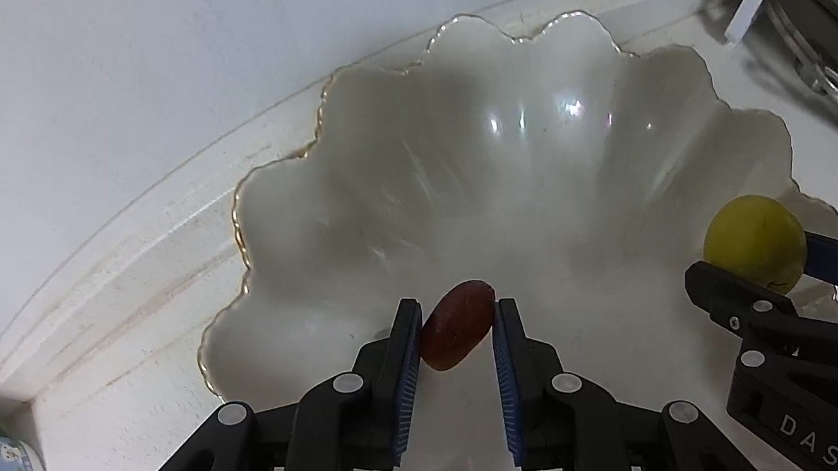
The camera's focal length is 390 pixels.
how wide would u say the small red oval fruit at (459,322) is

1.7 centimeters.

How long do you think the small red oval fruit at (459,322) is?
A. 5.2 centimeters
B. 3.0 centimeters

B.

What's the depth to the white scalloped bowl?
A. 2.5 centimeters
B. 20.2 centimeters
C. 10.1 centimeters
D. 5.1 centimeters

B.

Distance of the small red oval fruit at (459,322) relative to the white scalloped bowl at (564,168)?
A. 55.8 centimeters
B. 12.2 centimeters
C. 26.1 centimeters

B.

Please tell me the depth of the small red oval fruit at (459,322) as seen from the camera.
A. 40.7 centimeters
B. 21.1 centimeters
C. 10.9 centimeters
D. 5.6 centimeters

C.

What's the range from the camera to the green fruit at (753,240)?
A. 101.5 centimeters
B. 23.8 centimeters
C. 49.1 centimeters
D. 11.5 centimeters

D.

